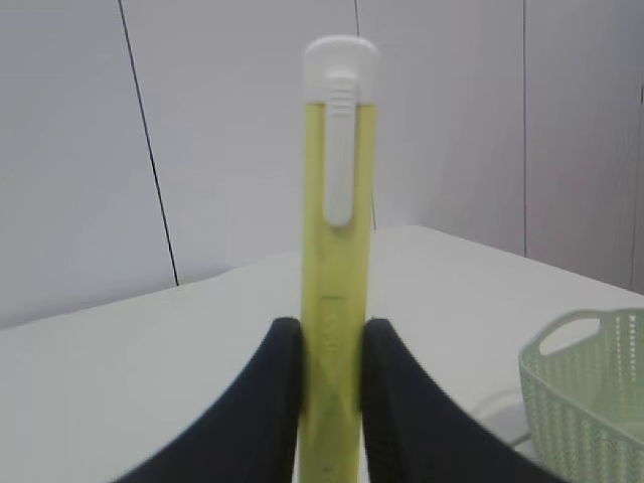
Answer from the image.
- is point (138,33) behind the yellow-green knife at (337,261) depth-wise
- yes
